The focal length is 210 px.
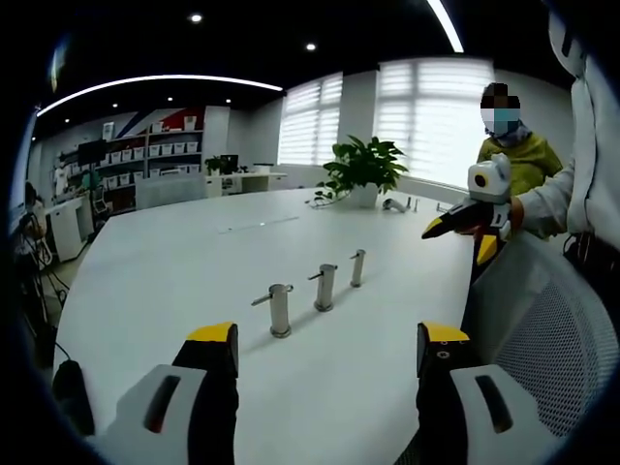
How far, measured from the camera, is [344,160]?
3.232 feet

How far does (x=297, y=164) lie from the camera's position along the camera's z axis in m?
3.778

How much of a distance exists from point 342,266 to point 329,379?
0.246 meters

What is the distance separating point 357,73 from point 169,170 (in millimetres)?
4350

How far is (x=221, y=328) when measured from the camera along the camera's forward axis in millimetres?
94

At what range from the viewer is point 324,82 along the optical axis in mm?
2985

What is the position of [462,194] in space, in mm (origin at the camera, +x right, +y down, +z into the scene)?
(1555, -468, 1899)

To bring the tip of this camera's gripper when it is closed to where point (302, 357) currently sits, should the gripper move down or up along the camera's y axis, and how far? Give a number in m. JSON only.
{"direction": "down", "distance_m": 0.071}

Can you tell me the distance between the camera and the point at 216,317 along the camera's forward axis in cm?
22.5

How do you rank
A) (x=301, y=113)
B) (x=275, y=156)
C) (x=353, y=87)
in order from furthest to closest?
1. (x=275, y=156)
2. (x=301, y=113)
3. (x=353, y=87)

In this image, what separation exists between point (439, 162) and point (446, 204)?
3.308ft

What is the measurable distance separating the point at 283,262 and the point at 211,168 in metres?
3.224

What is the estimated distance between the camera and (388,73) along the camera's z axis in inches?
85.17

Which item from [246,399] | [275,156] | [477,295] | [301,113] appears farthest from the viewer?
[275,156]

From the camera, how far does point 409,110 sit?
84.62 inches

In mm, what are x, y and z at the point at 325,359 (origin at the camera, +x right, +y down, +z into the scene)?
(1, 132, 188)

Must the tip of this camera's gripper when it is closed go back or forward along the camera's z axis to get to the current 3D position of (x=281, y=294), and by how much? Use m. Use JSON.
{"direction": "forward", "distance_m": 0.082}

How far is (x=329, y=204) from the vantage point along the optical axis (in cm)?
97.7

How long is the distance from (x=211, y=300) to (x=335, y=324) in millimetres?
180

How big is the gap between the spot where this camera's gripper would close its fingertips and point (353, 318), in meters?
0.154

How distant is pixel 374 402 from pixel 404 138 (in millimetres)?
2765

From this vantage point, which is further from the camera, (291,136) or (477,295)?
(291,136)

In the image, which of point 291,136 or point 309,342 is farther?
point 291,136

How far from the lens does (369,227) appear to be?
67.1cm

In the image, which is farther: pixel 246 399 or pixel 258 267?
pixel 258 267

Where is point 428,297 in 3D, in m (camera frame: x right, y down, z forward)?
(0.175, 0.105, 0.303)

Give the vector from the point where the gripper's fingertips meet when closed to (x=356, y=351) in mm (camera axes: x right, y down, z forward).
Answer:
(32, 71, 86)
